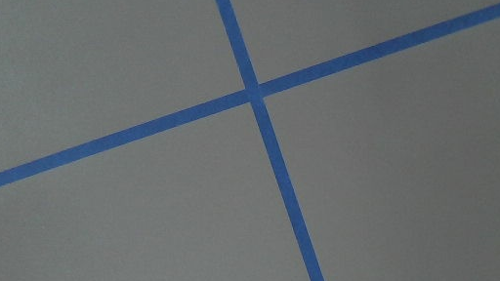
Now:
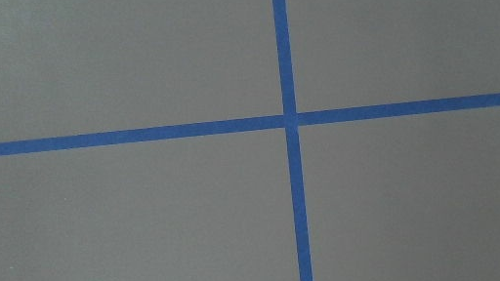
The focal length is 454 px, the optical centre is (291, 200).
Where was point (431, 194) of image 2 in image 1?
[415, 136]
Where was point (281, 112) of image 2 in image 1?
[243, 87]
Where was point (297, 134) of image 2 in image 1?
[264, 105]
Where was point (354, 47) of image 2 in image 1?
[302, 1]
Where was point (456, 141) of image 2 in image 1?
[429, 76]
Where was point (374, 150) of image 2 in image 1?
[347, 104]
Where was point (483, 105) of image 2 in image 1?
[449, 32]
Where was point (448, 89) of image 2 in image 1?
[409, 23]
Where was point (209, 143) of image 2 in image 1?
[176, 136]
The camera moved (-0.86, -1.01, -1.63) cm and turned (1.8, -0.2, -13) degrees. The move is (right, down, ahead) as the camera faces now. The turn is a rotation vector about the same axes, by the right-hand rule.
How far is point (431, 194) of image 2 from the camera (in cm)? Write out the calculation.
In image 1: (415, 136)
Lens distortion: small
With the camera's turn undone = (415, 136) rotated by (-1.8, 0.2, 13) degrees = (426, 180)
Shift in y = 180 - 194 = -14 px
Pixels from centre = 180 - 200 = -20 px
Depth = (focal length × move down - pixels from centre × move ahead) / shift = (454 × (-1.01) - (-20) × (-1.63)) / (-14) = (-458.54 - 32.6) / (-14) = -491.14 / (-14) = 35.1 cm
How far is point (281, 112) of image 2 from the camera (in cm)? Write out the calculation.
In image 1: (243, 87)
Lens distortion: small
With the camera's turn undone = (243, 87) rotated by (-1.8, 0.2, 13) degrees = (270, 94)
Shift in y = 94 - 112 = -18 px
Pixels from centre = 94 - 200 = -106 px
Depth = (focal length × move down - pixels from centre × move ahead) / shift = (454 × (-1.01) - (-106) × (-1.63)) / (-18) = (-458.54 - 172.78) / (-18) = -631.32 / (-18) = 35.1 cm
